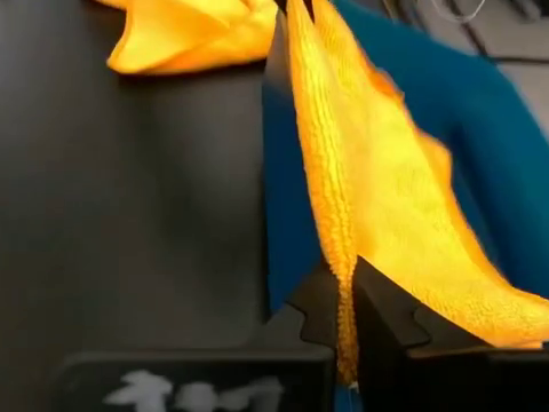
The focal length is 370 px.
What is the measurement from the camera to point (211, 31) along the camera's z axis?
337 mm

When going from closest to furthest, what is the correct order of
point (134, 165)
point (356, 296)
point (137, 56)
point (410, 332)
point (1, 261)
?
1. point (410, 332)
2. point (356, 296)
3. point (1, 261)
4. point (134, 165)
5. point (137, 56)

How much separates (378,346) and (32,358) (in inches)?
7.95

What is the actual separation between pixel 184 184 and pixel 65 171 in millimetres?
81

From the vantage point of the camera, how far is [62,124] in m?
0.289

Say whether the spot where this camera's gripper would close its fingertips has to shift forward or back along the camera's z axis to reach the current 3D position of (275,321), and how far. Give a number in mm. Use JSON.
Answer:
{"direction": "back", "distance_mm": 41}

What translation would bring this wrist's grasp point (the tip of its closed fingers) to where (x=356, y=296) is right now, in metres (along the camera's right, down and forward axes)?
(0.000, 0.002, -0.025)

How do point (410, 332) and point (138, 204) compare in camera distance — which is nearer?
point (410, 332)

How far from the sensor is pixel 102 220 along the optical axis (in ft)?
0.808

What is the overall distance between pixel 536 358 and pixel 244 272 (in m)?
0.207

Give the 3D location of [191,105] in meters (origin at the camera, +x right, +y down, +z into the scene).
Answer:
(-0.068, -0.083, 0.312)

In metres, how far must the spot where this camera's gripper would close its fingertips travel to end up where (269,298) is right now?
0.125

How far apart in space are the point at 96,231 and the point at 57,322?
58 mm

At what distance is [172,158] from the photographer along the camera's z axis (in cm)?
28.0

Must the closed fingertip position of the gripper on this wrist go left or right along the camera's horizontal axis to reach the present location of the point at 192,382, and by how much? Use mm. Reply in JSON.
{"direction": "left", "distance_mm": 27}

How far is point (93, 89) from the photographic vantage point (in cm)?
31.3

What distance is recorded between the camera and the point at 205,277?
0.755 feet

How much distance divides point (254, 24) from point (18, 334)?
298 mm

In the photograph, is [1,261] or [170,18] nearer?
[1,261]

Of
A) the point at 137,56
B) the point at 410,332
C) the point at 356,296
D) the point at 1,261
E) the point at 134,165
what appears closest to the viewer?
the point at 410,332

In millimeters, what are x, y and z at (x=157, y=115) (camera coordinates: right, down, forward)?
(-93, -73, 303)

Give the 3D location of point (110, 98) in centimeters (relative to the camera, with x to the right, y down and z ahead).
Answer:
(-13.2, -8.6, 30.8)

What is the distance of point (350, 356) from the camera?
8.7cm

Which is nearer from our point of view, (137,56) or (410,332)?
(410,332)

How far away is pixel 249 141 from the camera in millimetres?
295

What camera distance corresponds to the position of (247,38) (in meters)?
0.340

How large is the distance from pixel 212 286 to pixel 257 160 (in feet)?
0.343
